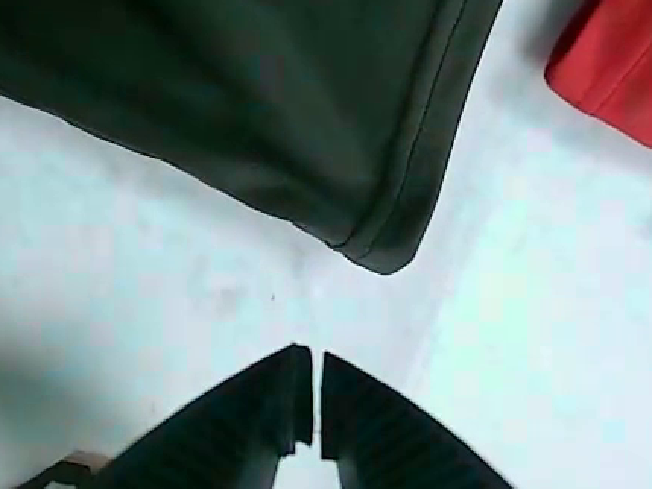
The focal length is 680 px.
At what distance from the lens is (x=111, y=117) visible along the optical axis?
20.7 centimetres

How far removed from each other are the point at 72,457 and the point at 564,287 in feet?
0.615

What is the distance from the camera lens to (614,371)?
237mm

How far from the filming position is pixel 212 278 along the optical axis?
0.229 m

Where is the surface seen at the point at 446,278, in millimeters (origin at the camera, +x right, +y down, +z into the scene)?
(40, 11, 227)

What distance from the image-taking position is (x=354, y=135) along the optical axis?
20.5 cm

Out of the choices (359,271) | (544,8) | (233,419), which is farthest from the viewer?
(359,271)

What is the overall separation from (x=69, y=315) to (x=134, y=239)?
0.120 feet

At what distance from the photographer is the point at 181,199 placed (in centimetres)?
22.0

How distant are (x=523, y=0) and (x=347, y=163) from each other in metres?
0.068

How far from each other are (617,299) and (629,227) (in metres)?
0.026

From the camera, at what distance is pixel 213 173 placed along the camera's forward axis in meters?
0.209

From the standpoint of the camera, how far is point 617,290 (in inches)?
8.95

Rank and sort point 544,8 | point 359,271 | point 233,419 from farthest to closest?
point 359,271 > point 544,8 > point 233,419

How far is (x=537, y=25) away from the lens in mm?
200

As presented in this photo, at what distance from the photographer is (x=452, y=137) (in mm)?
207

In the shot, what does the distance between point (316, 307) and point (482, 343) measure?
0.059 meters

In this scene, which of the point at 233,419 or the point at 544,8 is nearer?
the point at 233,419

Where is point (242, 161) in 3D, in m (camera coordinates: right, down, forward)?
(-0.025, -0.025, 0.206)

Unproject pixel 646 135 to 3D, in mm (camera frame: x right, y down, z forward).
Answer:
(90, -31, 192)

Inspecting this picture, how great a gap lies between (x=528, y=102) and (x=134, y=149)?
12.0 centimetres

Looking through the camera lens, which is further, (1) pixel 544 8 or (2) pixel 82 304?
(2) pixel 82 304

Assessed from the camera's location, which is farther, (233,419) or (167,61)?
(167,61)
